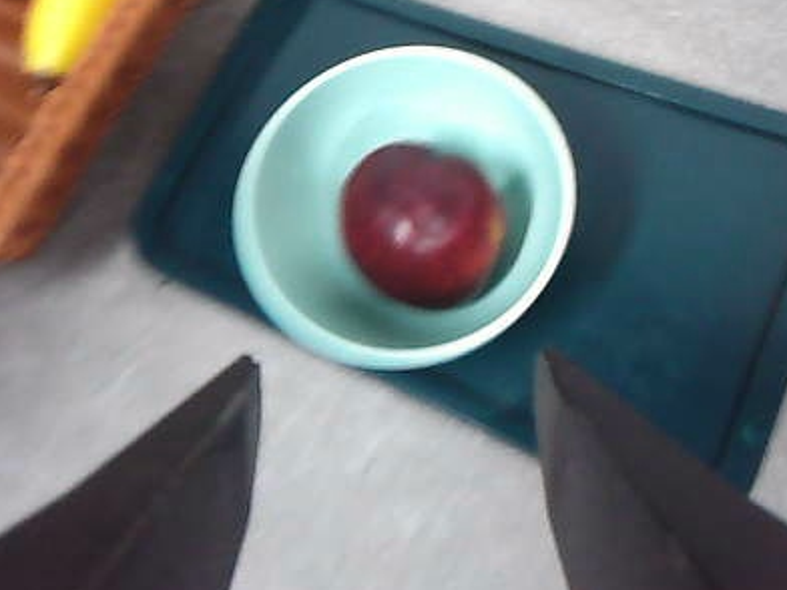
Query: Suppose you set the plum and the pale green bowl located at <286, 239> one over the other. Which one could fully conceal the other beneath it, the pale green bowl located at <286, 239> or the plum?
Result: the pale green bowl
Query: If someone wrote a minus sign in front of their answer for the length of the pale green bowl located at <286, 239> minus the length of the plum, did they err?
Result: yes
